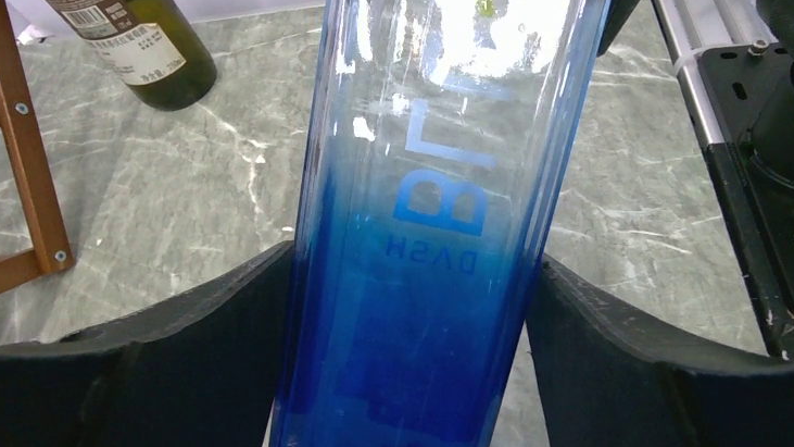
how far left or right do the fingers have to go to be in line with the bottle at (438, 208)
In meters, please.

right: 0.008 m

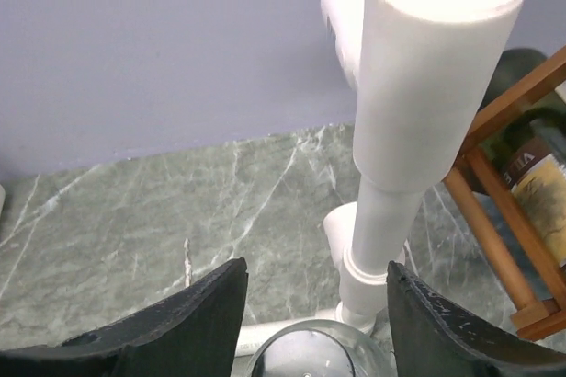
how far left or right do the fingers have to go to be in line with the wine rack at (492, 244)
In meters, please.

right: 0.099 m

